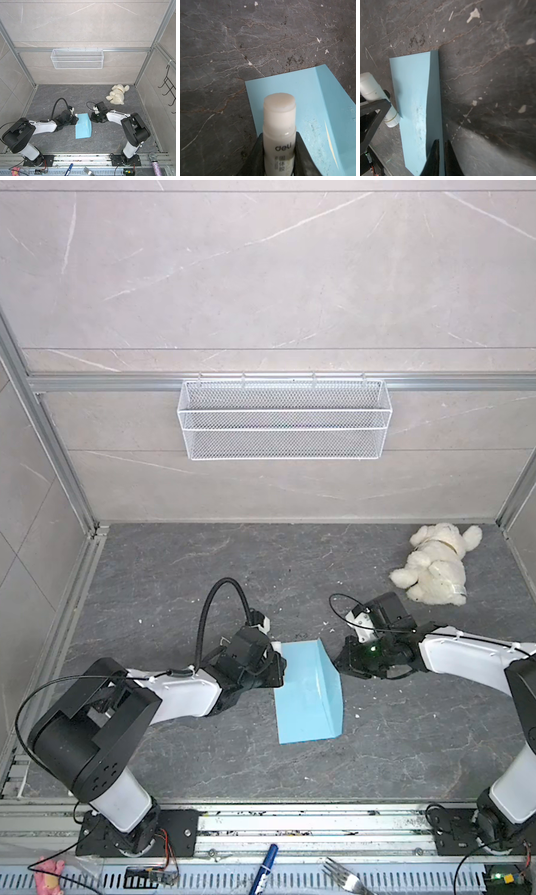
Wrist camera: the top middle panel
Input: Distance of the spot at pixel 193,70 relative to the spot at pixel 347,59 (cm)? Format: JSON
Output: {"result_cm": 25.0}
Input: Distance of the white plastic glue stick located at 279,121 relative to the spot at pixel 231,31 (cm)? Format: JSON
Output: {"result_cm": 10.6}
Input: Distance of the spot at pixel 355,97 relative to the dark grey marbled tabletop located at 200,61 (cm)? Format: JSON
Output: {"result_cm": 25.2}
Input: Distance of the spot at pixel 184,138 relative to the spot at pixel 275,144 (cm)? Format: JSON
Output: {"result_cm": 7.8}
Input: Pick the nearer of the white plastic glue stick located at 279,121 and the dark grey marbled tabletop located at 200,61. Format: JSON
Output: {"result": "white plastic glue stick"}
